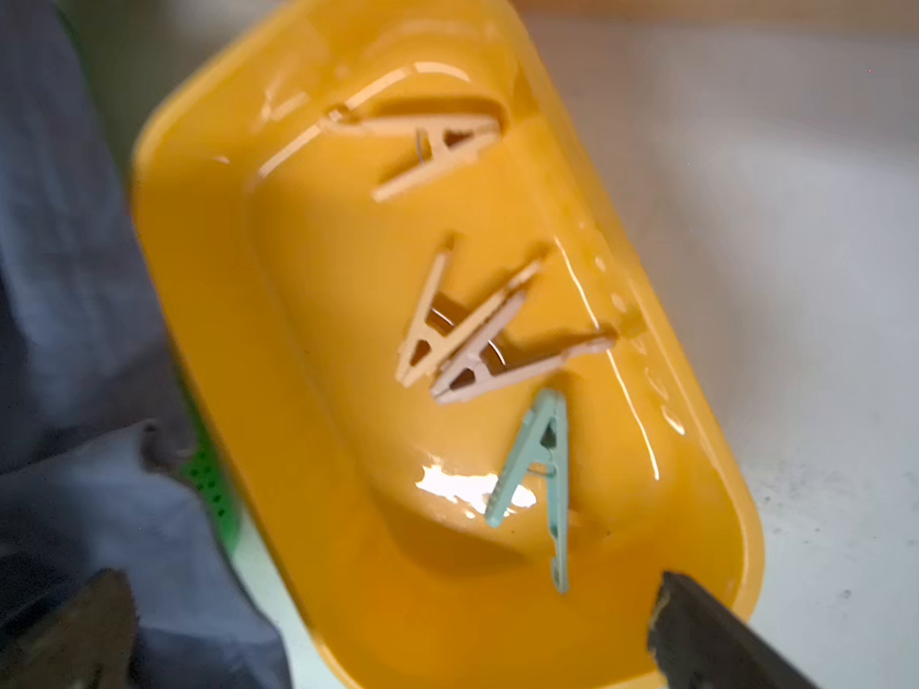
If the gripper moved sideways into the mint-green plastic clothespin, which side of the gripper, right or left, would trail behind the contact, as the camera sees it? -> Left
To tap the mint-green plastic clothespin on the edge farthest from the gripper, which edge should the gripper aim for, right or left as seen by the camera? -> Right
